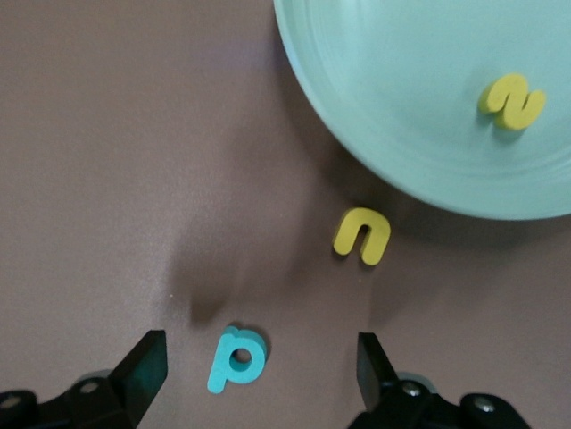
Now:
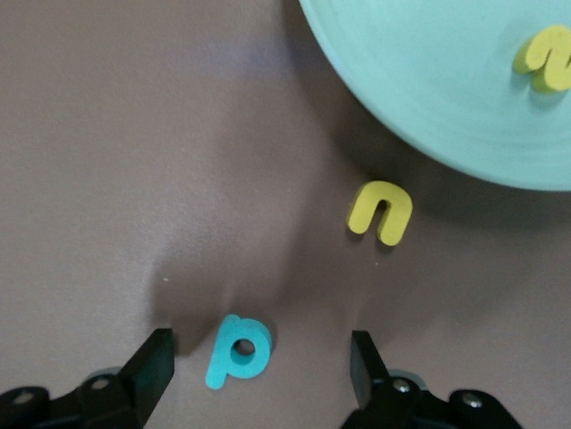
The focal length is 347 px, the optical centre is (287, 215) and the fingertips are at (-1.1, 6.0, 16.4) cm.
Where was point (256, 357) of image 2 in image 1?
[253, 364]
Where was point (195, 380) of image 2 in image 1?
[198, 385]
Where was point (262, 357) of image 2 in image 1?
[258, 365]
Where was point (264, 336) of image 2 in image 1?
[259, 346]
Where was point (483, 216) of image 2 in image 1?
[453, 238]
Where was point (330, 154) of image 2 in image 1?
[317, 182]
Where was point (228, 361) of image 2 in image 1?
[228, 368]
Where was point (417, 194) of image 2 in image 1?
[395, 219]
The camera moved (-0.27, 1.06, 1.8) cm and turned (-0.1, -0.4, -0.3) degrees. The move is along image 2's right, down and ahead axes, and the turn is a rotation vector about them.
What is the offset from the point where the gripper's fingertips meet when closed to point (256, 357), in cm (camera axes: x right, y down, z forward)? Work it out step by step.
In image 1: (253, 364)
Lens distortion: small
Without the rotation = (253, 364) rotated by (0.1, 0.4, 0.3) degrees = (255, 363)
Parallax in y = 363 - 357 = 6 px, too small to triangulate
Depth by eye: about 15.0 cm
Right of the camera = (x - centre x) * depth / focal length = (256 - 287) * 15.0 / 347 = -1.3 cm
Down from the camera = (y - centre y) * depth / focal length = (357 - 215) * 15.0 / 347 = 6.1 cm
From the fingertips = (right, down, depth) - fingertips = (-1.3, 6.1, 15.0) - (-1.1, 6.0, 16.4) = (-0.2, 0.1, -1.4) cm
Would the fingertips close on that exact spot? yes
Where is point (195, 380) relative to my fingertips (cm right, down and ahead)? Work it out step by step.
In image 1: (198, 385)
Lens distortion: small
Without the rotation = (198, 385) rotated by (0.1, 0.4, 0.3) degrees = (200, 383)
Parallax in x = 200 - 195 = 5 px, too small to triangulate
Depth by eye: about 15.8 cm
Right of the camera = (x - centre x) * depth / focal length = (195 - 287) * 15.8 / 347 = -4.2 cm
Down from the camera = (y - centre y) * depth / focal length = (380 - 215) * 15.8 / 347 = 7.5 cm
From the fingertips = (right, down, depth) - fingertips = (-4.2, 7.5, 15.8) - (-1.1, 6.0, 16.4) = (-3.1, 1.5, -0.6) cm
Would the fingertips close on that exact spot? maybe
